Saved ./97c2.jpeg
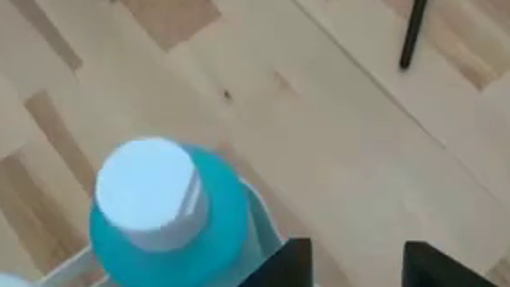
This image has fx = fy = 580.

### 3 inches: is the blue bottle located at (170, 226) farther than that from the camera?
yes

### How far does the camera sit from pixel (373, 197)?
12.7 inches from the camera.

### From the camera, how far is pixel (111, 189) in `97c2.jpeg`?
It's 6.1 inches away.

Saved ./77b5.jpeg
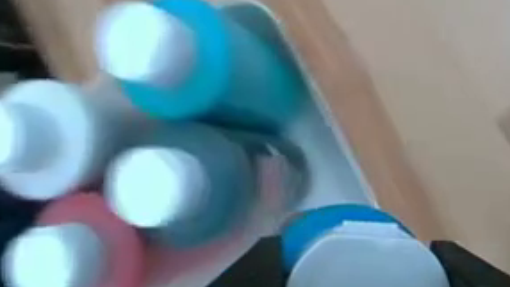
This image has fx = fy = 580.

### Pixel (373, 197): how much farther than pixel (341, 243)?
By about 9.7 inches.

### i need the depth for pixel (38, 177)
Its depth is about 9.4 inches.

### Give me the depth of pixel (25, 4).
Roughly 16.2 inches.

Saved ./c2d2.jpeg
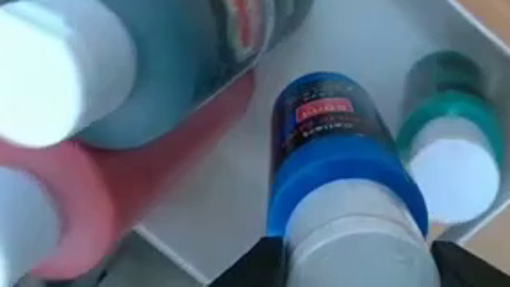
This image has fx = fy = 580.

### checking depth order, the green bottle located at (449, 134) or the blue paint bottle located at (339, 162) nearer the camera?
The blue paint bottle is closest.

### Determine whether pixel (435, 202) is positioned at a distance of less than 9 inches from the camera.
yes

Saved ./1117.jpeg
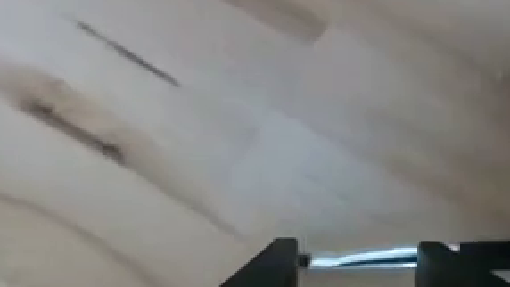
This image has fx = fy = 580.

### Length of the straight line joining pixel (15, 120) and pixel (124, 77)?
I get 1.0 inches.

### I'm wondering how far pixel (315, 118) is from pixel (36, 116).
~2.5 inches

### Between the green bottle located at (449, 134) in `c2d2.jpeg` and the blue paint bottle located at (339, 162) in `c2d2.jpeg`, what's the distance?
My estimate is 2.6 inches.

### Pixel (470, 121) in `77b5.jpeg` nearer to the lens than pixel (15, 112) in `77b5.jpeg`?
no

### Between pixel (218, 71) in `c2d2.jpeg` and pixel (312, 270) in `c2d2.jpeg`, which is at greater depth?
Pixel (218, 71) in `c2d2.jpeg` is deeper.

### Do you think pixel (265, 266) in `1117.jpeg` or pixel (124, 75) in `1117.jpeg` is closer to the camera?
pixel (265, 266) in `1117.jpeg`

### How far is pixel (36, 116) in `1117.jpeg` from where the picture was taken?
The camera is 5.3 inches from pixel (36, 116) in `1117.jpeg`.

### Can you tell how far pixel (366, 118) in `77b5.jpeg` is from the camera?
Roughly 13.4 inches.

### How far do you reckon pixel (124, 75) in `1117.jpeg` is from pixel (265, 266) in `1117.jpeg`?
I'd say 2.5 inches.

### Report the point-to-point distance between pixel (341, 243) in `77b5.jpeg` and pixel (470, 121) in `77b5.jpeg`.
About 10.2 inches.

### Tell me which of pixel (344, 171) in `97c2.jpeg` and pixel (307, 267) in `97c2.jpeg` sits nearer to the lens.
The nearer one is pixel (307, 267) in `97c2.jpeg`.

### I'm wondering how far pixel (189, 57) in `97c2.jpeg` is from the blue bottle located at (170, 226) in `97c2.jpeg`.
9.1 inches

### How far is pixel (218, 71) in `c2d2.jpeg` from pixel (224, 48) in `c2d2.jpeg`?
0.2 inches

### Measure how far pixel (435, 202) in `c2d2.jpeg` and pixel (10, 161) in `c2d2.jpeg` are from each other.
It's about 4.5 inches.

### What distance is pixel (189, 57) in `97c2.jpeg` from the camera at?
Estimated at 14.6 inches.

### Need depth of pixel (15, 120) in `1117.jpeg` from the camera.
I'd say 5.3 inches.

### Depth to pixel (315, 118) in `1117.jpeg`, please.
It's about 5.0 inches away.

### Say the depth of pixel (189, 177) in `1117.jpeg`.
It's 5.0 inches away.

